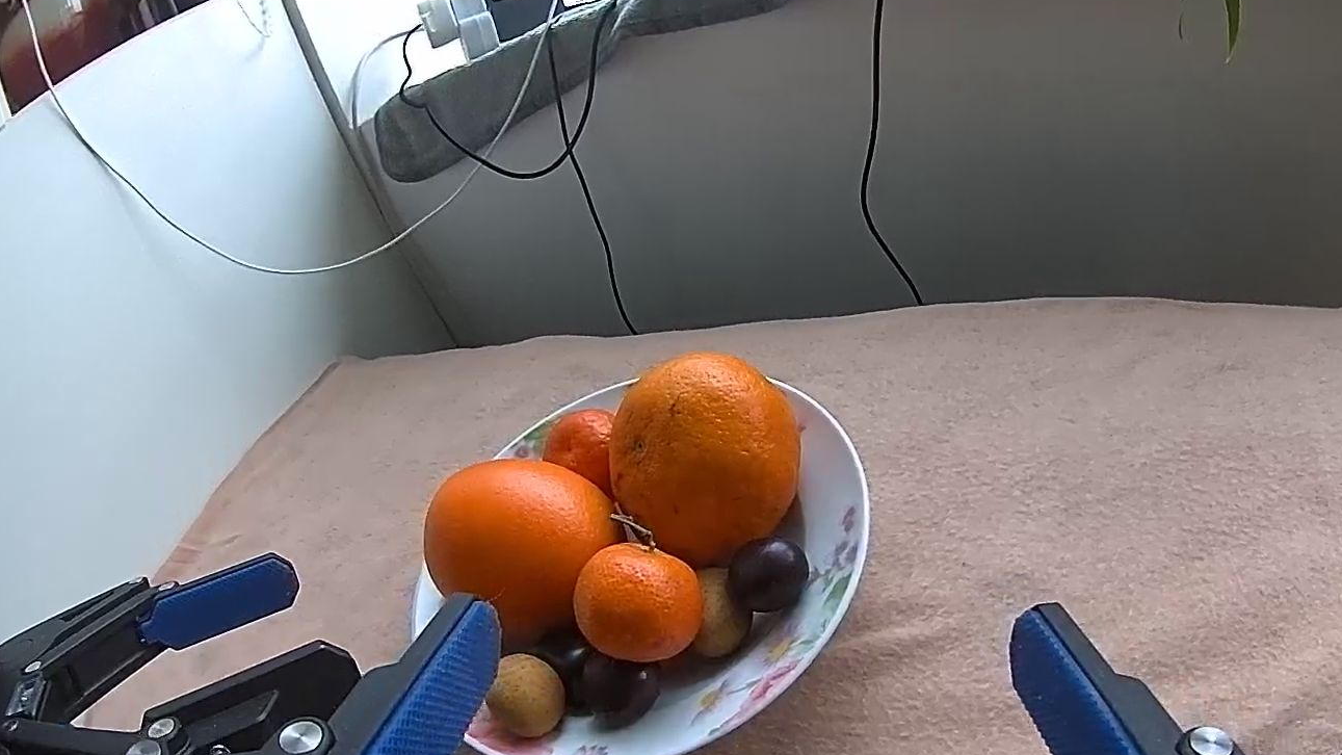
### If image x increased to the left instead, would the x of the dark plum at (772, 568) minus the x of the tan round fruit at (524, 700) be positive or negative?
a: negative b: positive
a: negative

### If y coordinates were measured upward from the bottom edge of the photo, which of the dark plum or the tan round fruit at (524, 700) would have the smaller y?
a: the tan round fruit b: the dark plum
a: the tan round fruit

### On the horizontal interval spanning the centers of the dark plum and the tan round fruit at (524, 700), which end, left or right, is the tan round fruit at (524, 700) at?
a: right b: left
b: left

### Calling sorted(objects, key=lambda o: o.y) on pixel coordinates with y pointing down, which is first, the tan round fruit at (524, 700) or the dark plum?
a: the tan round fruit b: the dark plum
b: the dark plum

